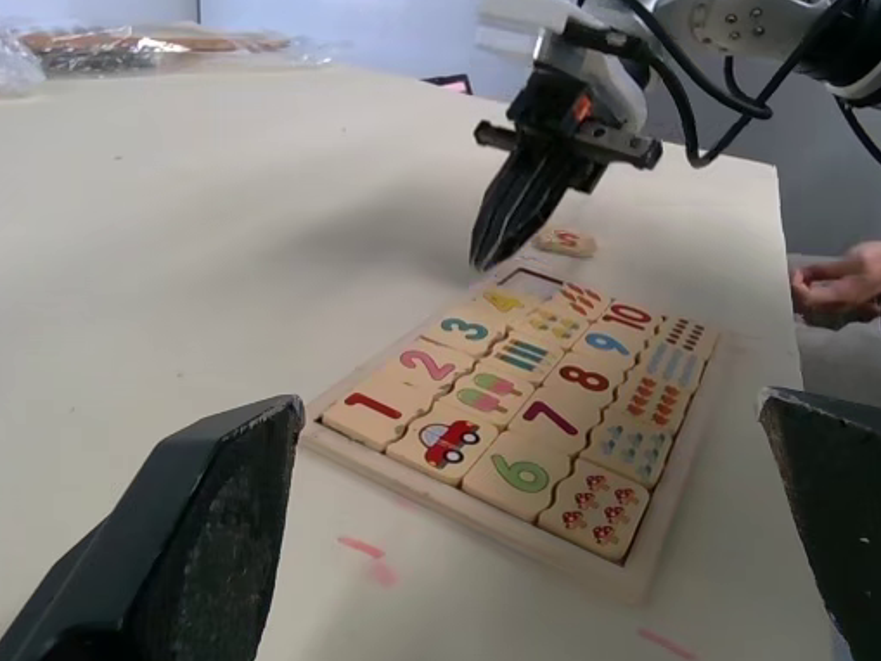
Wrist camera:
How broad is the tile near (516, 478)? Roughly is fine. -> Approximately 26 mm.
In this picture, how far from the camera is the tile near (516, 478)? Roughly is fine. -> It's roughly 228 mm from the lens.
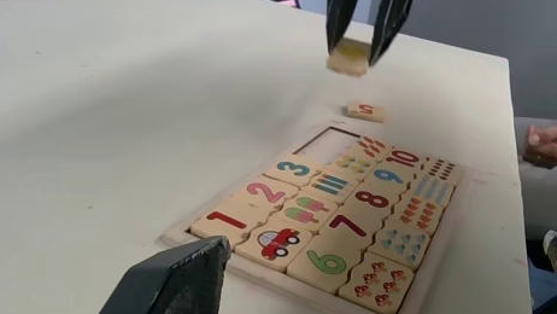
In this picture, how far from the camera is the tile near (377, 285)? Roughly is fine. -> It's roughly 231 mm from the lens.
